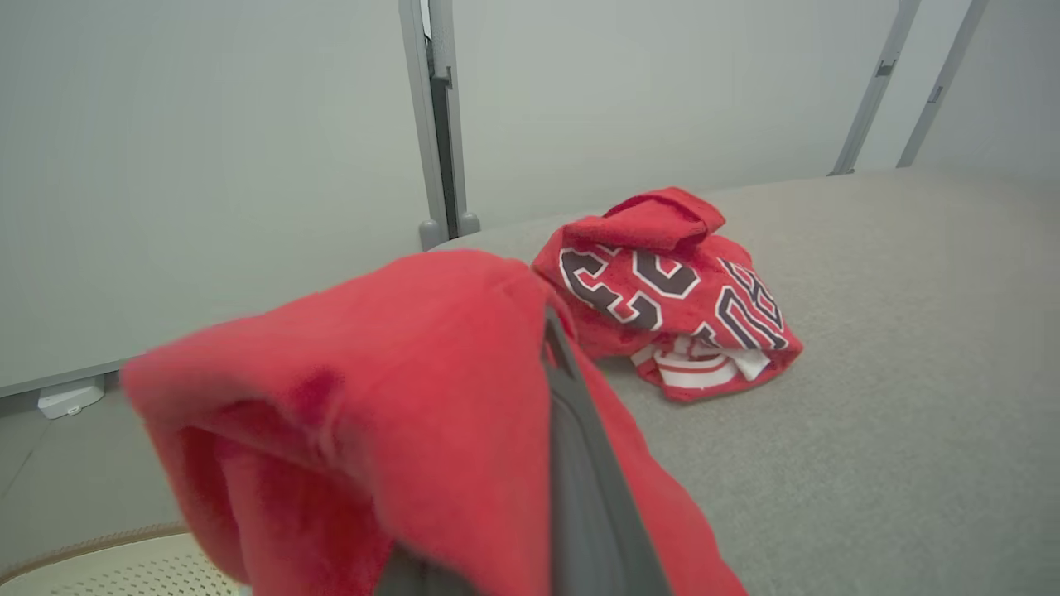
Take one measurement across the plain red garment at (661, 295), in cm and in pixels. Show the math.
Real span ≈ 14.2 cm
Endpoints: (610, 209), (721, 394)
Span in the image = √((721 - 610)² + (394 - 209)²) = 216 px
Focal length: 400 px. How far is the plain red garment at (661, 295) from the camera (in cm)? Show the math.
Depth = focal length × real span / span in the image = 400 × 14.2 / 216 = 26.3 cm
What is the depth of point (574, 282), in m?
0.249
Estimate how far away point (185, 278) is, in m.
0.656
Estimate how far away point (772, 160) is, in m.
1.009
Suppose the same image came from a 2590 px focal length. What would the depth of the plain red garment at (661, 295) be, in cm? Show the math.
Depth = focal length × real span / span in the image = 2590 × 14.2 / 216 = 170.3 cm
